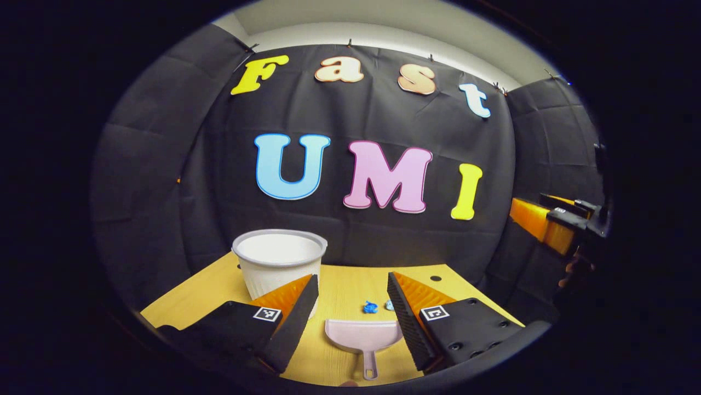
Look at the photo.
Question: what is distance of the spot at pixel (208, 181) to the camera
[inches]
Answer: 24.6 in.

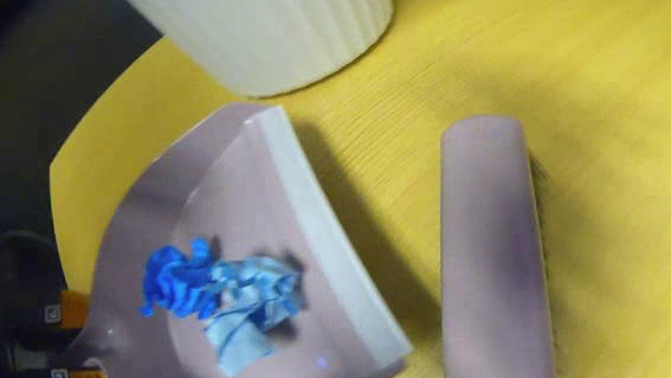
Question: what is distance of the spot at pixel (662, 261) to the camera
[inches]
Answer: 7.6 in.

